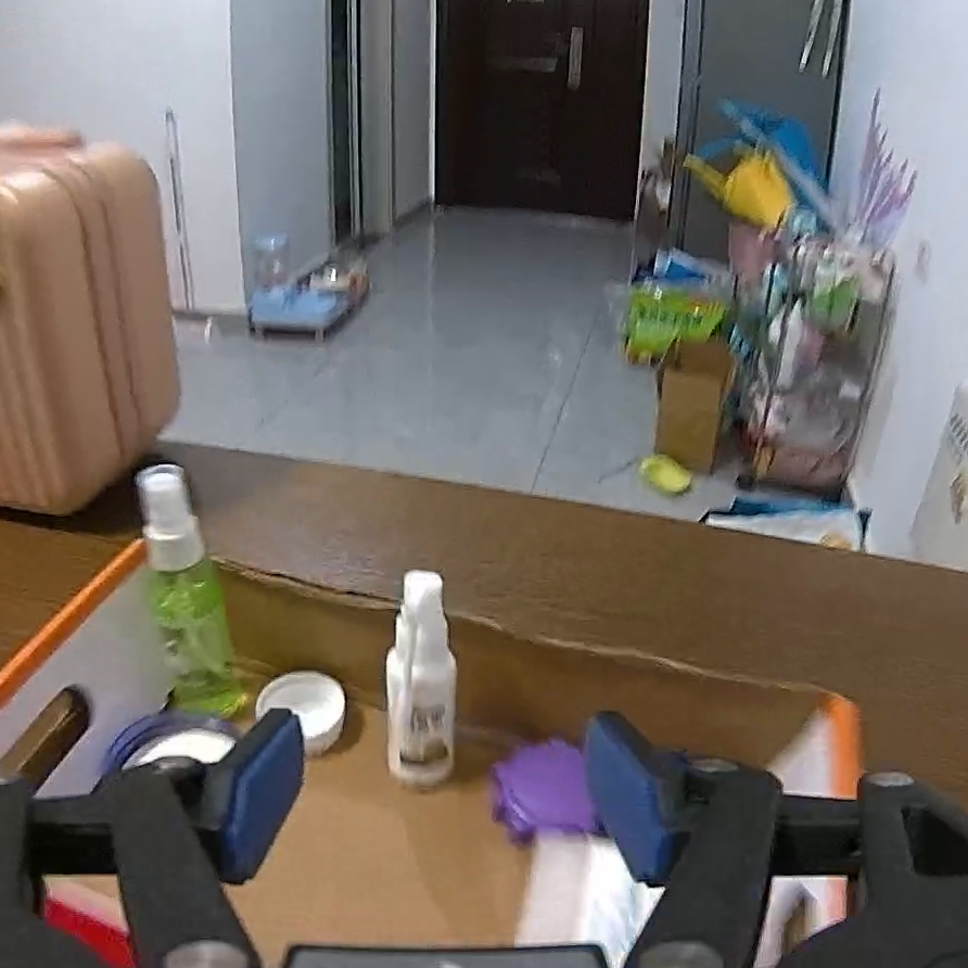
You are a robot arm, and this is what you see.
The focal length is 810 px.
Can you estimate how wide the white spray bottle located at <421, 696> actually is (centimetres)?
about 2.7 cm
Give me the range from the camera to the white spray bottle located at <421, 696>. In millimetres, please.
about 303 mm
